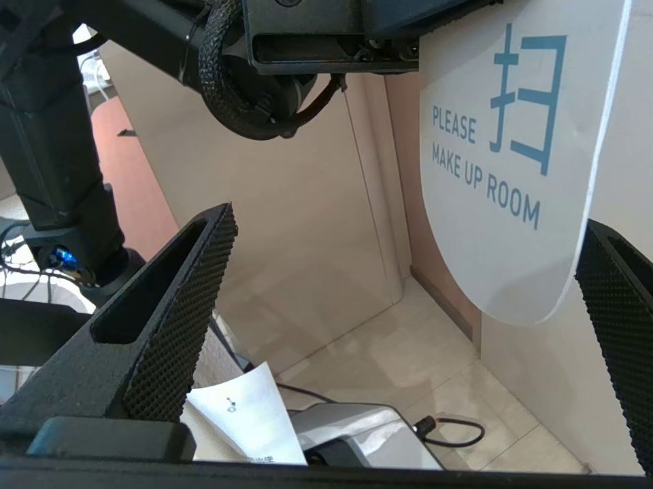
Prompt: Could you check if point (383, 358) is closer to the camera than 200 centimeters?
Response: yes

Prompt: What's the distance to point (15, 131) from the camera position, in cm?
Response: About 42.1 centimeters.

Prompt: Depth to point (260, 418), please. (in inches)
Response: 12.2 inches.

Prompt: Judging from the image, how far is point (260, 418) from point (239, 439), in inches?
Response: It comes to 0.9 inches.

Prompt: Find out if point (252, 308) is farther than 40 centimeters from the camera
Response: yes

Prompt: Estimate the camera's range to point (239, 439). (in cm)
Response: Roughly 31.4 centimeters.

